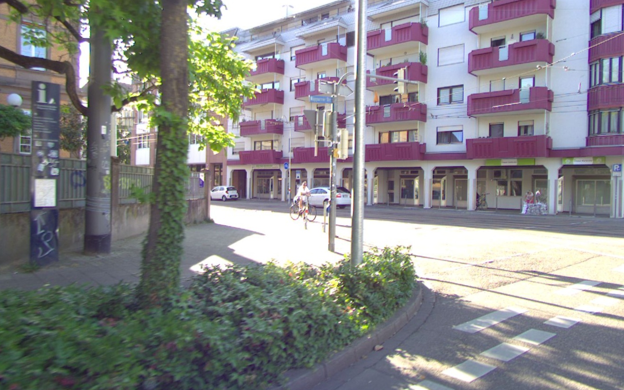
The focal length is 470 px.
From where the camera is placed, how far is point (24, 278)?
6.59 metres

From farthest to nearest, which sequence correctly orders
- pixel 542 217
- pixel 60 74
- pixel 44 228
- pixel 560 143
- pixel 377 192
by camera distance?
pixel 377 192, pixel 560 143, pixel 542 217, pixel 60 74, pixel 44 228

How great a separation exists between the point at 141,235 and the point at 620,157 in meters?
27.0

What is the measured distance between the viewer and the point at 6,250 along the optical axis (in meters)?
7.02

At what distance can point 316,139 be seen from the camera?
13.8 meters

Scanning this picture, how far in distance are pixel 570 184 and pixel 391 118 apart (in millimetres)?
12644

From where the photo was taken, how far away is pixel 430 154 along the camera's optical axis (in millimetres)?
34247

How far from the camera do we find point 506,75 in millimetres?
31373

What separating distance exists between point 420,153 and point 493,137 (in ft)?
17.2

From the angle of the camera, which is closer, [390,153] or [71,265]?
[71,265]

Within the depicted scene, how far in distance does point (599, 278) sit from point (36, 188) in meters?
9.31

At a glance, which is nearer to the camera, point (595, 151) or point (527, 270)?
point (527, 270)

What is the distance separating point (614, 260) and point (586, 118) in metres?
21.8

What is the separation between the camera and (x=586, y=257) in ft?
34.7

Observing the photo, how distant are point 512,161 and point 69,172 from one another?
2846 cm

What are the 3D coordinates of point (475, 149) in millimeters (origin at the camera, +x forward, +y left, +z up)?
(31344, -10673, 2900)

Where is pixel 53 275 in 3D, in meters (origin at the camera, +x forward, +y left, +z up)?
(6.79, 3.88, -1.16)

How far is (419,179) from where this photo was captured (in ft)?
130

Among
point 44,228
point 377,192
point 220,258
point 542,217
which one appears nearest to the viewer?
point 44,228

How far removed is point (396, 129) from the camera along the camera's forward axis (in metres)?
36.8

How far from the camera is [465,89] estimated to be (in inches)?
1330

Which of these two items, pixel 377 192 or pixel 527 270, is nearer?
pixel 527 270

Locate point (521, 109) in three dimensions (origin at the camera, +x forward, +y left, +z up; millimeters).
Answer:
(30438, -13195, 5207)
